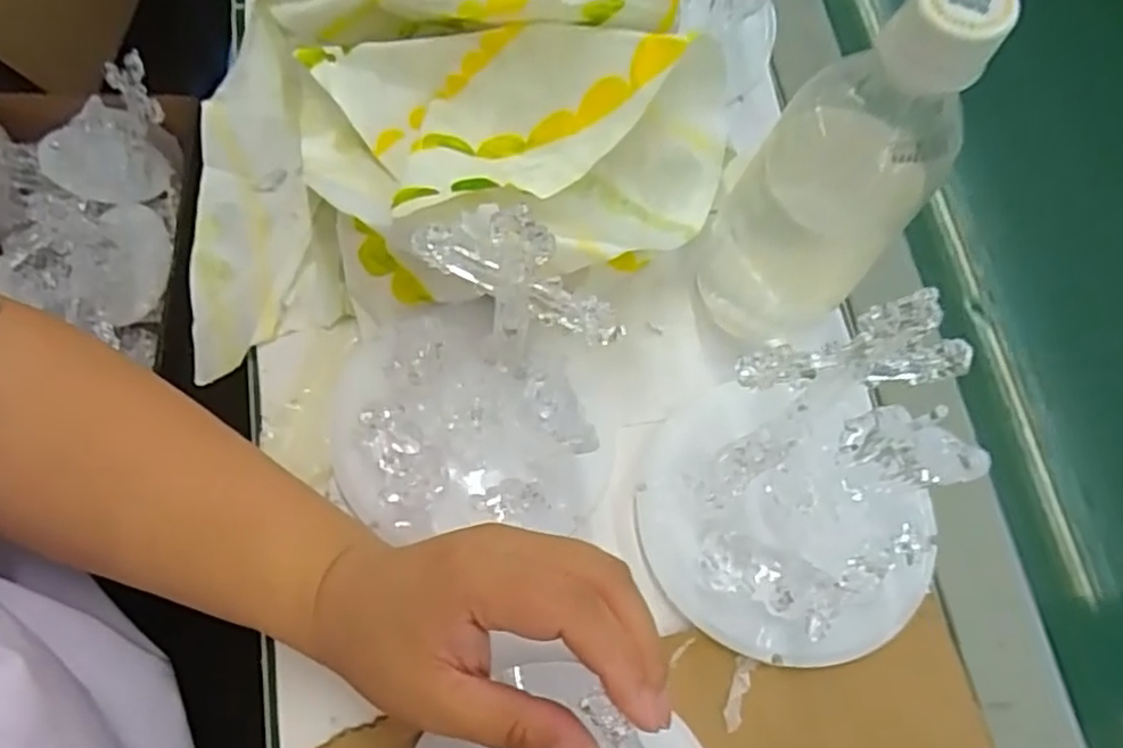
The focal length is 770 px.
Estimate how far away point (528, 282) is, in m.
0.29
